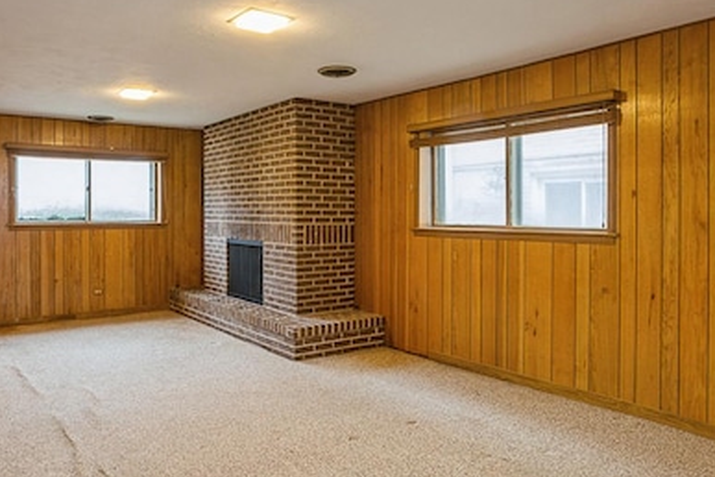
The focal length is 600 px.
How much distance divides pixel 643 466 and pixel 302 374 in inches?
89.5

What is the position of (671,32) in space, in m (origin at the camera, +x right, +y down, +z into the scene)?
(1.73, -1.15, 3.41)

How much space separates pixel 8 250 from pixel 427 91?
4587 mm

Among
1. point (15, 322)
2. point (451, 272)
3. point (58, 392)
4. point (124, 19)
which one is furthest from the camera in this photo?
point (15, 322)

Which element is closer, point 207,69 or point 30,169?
point 207,69

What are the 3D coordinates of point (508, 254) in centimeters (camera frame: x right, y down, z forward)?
(106, 11, 433)

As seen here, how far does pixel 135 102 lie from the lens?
5395mm

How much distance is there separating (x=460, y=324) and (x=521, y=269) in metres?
0.72

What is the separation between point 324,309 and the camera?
548cm

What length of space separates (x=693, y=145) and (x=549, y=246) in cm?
106

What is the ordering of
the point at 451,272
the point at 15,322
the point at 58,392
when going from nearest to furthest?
the point at 58,392 → the point at 451,272 → the point at 15,322

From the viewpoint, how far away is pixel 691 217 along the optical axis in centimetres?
337

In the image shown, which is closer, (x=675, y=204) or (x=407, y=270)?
(x=675, y=204)

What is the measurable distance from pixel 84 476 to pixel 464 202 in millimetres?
3295

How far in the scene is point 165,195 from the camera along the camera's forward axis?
703 centimetres

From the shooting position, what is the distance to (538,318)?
13.6 feet

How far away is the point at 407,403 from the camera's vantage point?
148 inches

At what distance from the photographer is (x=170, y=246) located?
23.3 feet

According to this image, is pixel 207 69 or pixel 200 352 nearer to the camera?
pixel 207 69

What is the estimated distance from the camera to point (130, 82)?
15.0ft

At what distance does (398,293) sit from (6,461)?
3244mm

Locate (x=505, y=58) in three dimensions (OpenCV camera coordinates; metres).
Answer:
(0.96, -1.19, 3.97)

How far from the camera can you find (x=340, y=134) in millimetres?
5530
